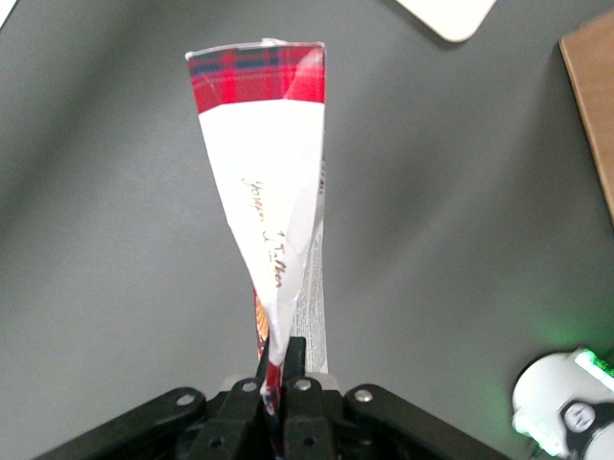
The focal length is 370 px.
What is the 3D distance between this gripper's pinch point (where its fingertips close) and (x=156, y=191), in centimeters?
42.9

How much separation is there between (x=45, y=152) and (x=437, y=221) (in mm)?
568

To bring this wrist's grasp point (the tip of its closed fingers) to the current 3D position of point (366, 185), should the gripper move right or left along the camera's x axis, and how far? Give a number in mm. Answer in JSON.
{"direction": "right", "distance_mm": 97}

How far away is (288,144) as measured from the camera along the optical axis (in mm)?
119

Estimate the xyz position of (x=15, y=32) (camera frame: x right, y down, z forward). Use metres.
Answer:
(-0.363, -0.251, 0.460)

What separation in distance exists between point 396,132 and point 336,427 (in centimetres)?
49.5

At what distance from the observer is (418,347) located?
632 millimetres

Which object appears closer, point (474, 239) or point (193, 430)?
point (193, 430)

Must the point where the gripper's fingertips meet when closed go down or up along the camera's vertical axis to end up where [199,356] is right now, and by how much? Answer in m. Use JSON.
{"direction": "down", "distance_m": 0.141}

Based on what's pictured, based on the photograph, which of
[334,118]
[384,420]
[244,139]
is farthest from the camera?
[334,118]

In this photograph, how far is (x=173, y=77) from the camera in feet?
1.611

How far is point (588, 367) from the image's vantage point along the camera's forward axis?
24.94 inches

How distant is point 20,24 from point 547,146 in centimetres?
74.0

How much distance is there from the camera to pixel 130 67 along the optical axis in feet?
1.584

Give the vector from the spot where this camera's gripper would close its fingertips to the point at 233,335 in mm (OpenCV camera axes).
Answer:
(-109, 108, 427)

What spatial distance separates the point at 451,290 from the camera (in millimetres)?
612

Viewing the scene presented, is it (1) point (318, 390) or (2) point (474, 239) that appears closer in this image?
(1) point (318, 390)

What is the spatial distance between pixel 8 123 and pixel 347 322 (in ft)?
1.812

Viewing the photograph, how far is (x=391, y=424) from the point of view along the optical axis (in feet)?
0.315

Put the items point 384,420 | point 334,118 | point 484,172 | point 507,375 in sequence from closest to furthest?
1. point 384,420
2. point 334,118
3. point 484,172
4. point 507,375

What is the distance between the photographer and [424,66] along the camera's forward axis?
0.522m

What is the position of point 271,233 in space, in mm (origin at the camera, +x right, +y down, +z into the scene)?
(-12, -1, 120)

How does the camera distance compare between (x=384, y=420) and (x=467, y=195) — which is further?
(x=467, y=195)

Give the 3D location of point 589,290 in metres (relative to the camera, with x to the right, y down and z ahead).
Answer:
(0.485, 0.097, 0.641)

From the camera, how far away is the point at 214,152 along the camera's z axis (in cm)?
12.0

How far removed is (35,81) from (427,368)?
2.372ft

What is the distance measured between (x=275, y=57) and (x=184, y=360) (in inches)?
22.50
